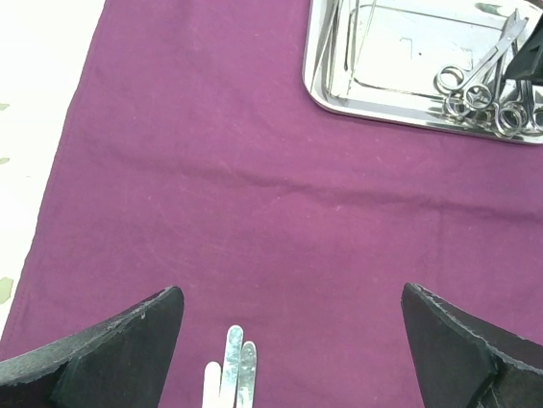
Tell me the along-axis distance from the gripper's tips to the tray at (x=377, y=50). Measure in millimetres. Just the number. 269
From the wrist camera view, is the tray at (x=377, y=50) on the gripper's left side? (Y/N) N
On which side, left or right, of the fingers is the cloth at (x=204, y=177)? left
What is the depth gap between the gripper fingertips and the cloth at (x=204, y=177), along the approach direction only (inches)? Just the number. 5.7
